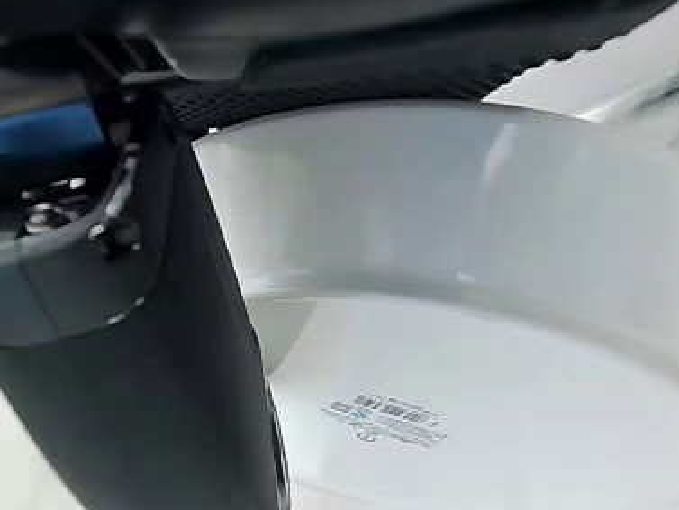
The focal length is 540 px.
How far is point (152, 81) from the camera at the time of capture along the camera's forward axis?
2.40 inches

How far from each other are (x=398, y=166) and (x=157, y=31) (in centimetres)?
6.0

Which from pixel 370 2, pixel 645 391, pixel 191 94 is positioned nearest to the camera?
pixel 370 2

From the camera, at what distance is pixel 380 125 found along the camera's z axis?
0.332 feet

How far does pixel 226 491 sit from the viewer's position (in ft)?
0.245

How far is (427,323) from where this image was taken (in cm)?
12.9

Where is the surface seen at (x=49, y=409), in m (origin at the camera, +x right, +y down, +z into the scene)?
(-0.035, 0.019, 0.060)

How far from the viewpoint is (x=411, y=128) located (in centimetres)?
10.1

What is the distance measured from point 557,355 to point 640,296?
0.020 metres

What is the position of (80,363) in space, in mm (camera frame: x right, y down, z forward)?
(-29, 12, 58)

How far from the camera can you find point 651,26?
0.364 meters

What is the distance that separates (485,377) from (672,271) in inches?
1.89

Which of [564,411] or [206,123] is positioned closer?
[206,123]

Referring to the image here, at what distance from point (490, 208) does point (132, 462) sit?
7.3cm

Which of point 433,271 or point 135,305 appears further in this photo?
point 433,271

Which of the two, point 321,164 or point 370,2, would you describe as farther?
point 321,164

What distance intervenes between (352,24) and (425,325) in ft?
0.291

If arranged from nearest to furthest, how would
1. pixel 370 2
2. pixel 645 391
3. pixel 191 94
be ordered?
pixel 370 2, pixel 191 94, pixel 645 391

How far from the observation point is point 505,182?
4.01 inches

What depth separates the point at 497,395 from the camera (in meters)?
0.144

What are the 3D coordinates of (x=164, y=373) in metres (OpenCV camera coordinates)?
(-0.021, 0.014, 0.063)

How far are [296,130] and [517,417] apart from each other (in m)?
0.098

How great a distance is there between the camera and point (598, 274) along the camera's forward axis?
104 millimetres
